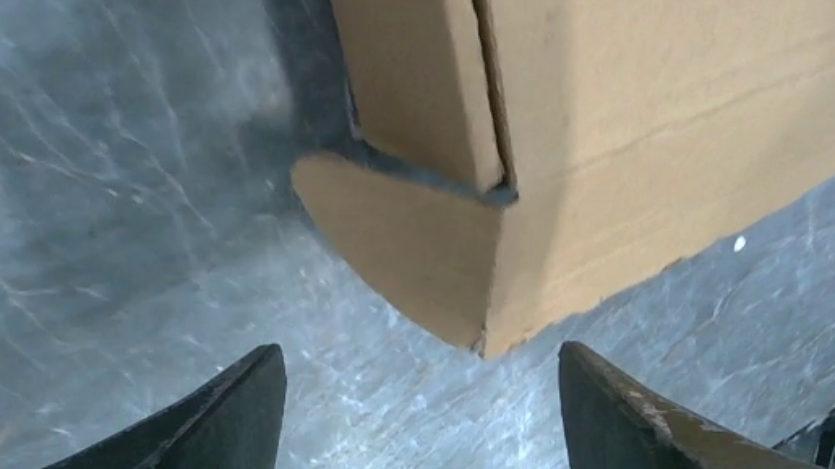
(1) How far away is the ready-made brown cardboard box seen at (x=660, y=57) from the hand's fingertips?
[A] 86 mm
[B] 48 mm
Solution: A
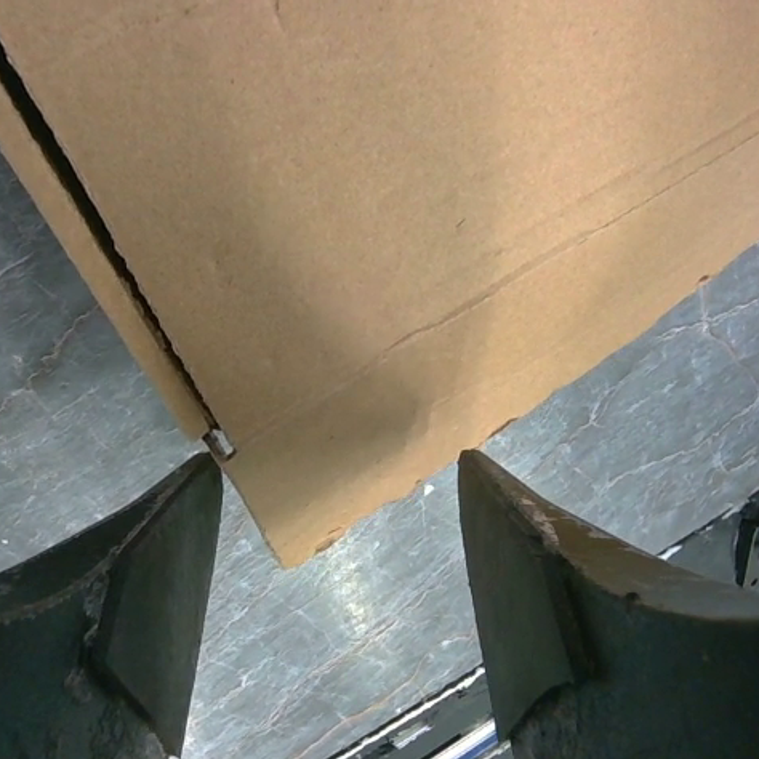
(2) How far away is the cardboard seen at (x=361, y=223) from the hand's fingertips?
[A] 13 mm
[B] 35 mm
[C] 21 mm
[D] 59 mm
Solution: D
